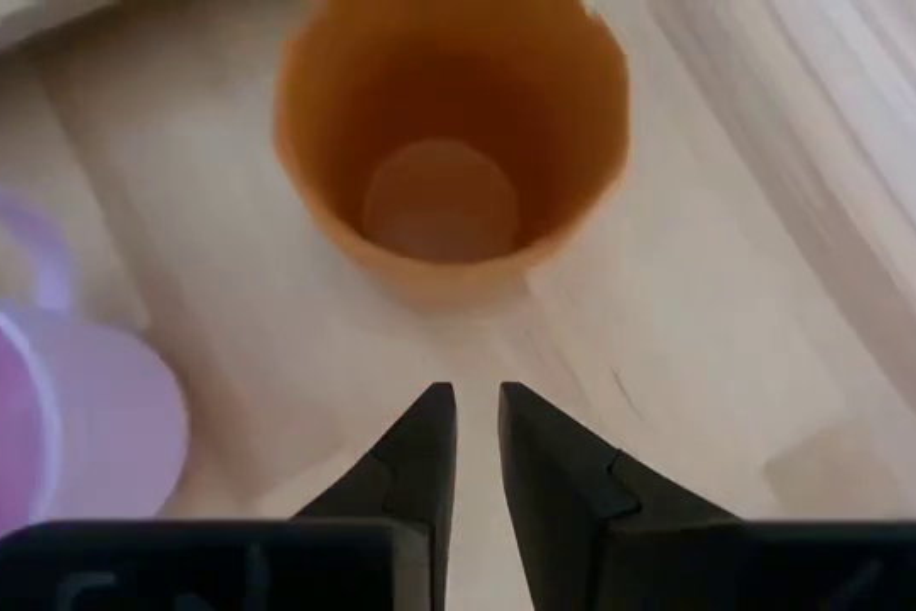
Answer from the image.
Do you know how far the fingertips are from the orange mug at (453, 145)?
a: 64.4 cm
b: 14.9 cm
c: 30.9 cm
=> b
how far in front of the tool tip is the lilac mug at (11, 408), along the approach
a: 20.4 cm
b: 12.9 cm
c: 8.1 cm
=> c
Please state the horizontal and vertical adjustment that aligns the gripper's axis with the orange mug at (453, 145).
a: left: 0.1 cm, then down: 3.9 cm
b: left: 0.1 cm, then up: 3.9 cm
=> b
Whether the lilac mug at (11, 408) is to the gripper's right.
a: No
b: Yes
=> a
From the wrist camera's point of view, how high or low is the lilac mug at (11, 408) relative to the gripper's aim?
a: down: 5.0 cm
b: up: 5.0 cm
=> a
